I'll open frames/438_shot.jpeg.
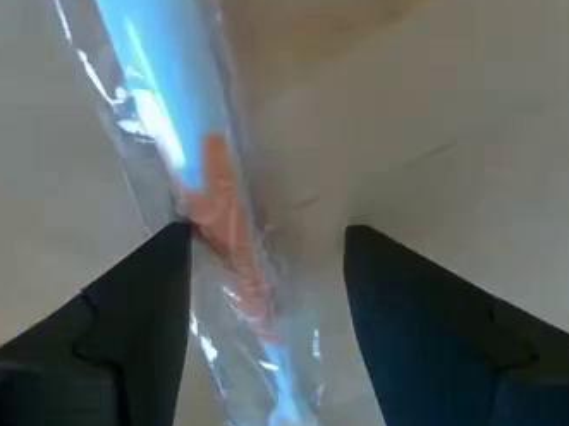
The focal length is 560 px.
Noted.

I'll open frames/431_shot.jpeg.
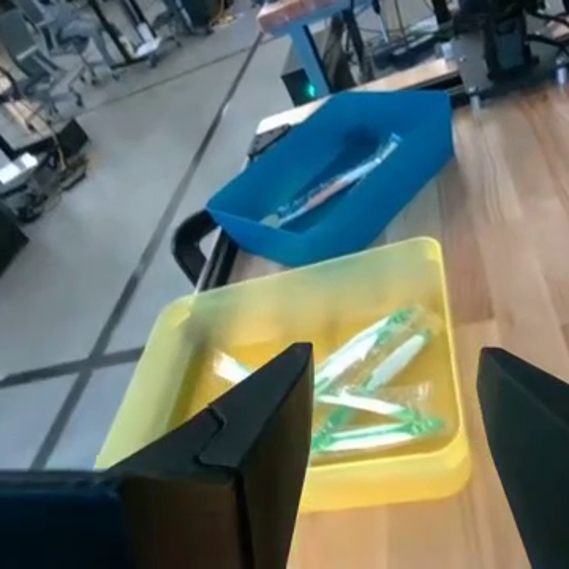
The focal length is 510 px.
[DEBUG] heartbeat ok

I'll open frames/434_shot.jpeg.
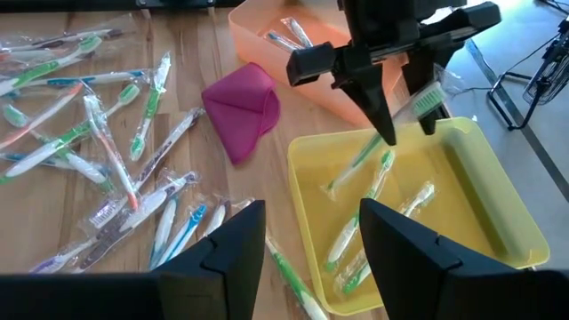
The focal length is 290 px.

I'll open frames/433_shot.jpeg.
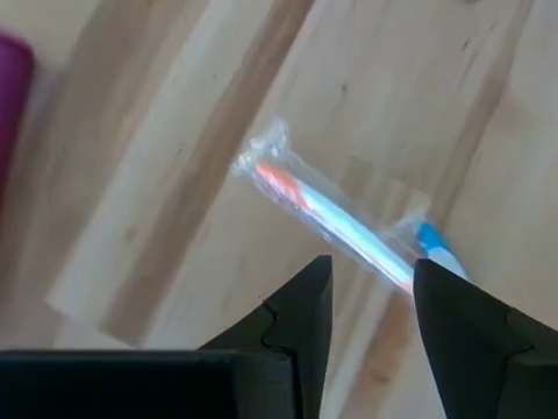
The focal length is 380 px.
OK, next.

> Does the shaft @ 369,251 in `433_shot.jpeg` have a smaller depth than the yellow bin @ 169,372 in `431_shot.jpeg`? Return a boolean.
True
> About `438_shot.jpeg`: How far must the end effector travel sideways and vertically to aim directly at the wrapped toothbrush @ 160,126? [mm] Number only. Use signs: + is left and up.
[19, 27]
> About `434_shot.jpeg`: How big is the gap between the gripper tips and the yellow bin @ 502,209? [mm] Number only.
342
